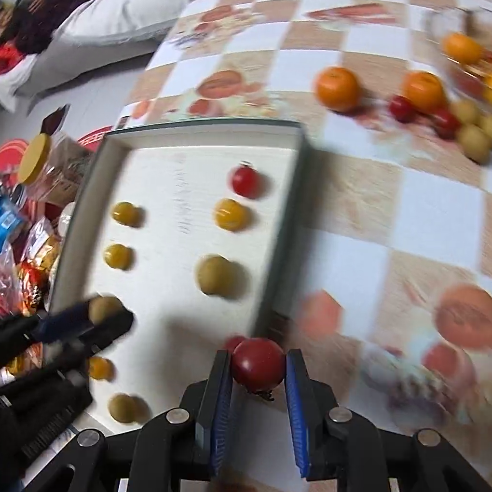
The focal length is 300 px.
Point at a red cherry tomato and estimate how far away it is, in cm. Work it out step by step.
Location: (259, 361)
Endpoints: (258, 337), (258, 392)
Size in pixels = 392 − 337 = 55 px
True size ≈ 2.2 cm
Distance from the camera = focal length × true size ÷ size in pixels = 300 × 2.2 ÷ 55 = 12.0 cm
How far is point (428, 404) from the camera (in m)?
0.160
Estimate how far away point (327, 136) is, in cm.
20.7
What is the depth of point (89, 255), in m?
0.271
